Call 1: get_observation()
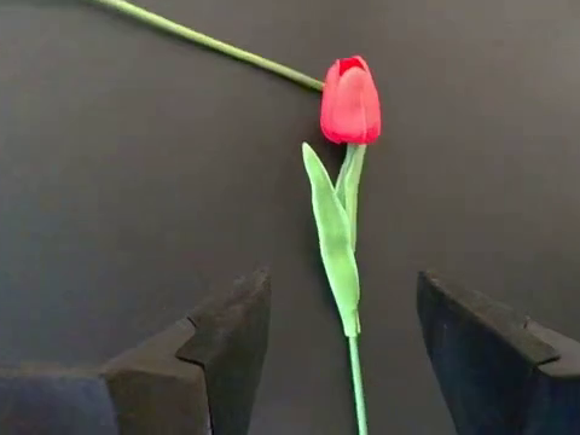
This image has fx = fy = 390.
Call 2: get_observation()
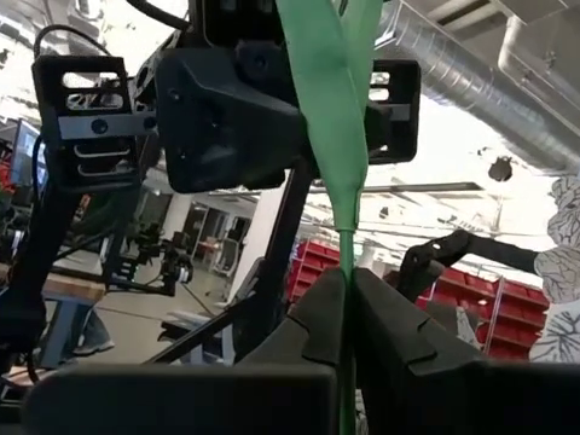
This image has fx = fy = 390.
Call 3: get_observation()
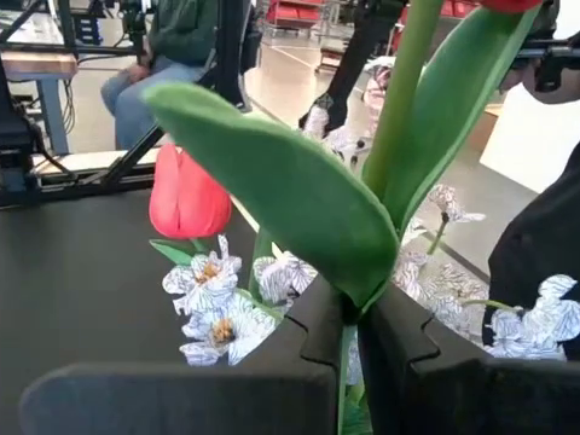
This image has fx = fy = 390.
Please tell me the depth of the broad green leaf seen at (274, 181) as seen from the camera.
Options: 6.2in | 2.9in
2.9in
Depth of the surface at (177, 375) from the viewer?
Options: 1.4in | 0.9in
1.4in
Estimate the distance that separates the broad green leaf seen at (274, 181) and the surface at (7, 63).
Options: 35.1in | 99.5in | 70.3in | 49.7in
70.3in
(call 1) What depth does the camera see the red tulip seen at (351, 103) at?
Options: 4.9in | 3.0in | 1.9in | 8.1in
8.1in
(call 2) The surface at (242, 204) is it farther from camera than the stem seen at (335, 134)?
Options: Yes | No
Yes
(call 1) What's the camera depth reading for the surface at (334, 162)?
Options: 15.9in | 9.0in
9.0in
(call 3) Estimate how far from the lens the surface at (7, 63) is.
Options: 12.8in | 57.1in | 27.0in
57.1in
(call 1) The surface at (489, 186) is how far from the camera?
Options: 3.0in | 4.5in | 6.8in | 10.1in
10.1in
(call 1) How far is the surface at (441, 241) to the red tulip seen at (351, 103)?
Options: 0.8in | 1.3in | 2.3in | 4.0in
4.0in
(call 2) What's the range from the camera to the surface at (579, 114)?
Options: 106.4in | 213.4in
106.4in
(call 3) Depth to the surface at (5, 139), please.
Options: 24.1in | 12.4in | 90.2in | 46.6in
24.1in
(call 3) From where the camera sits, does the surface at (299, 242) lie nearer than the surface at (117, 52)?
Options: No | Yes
Yes
